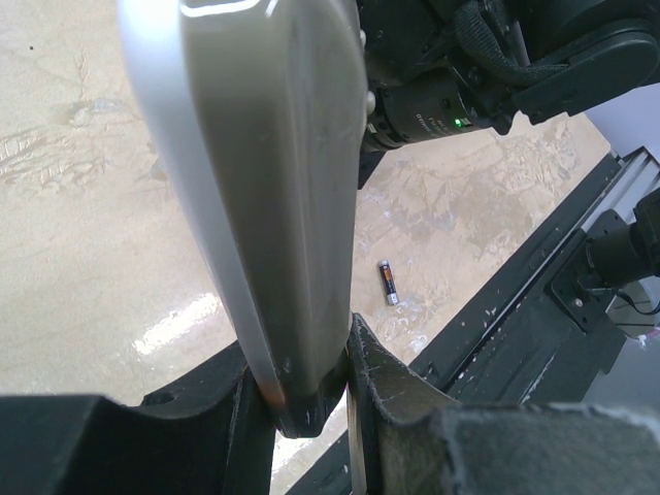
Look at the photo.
Compare the spot at pixel (246, 373) with the spot at pixel (550, 390): which one is closer to the camera? Answer in JSON.
=> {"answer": "spot at pixel (246, 373)"}
How far away does the spot at pixel (583, 343) sit from the point where this was shot in inches? Roughly is fine. Answer in JSON.
=> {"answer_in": 17}
Quick sanity check: the spot at pixel (605, 201) more than 10 in out from the camera? Answer in JSON.
=> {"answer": true}
Checking: how far is the spot at pixel (553, 319) from my camera right now in inches? Roughly is fine. Answer in JSON.
=> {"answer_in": 17}
Estimate the camera's range to the spot at pixel (45, 203). Measure in inches. Roughly is fine. Answer in JSON.
=> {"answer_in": 12}
Distance between the spot at pixel (45, 203) and the spot at pixel (193, 353) please
Measure in inches. Roughly is fine. Answer in JSON.
=> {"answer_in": 6}
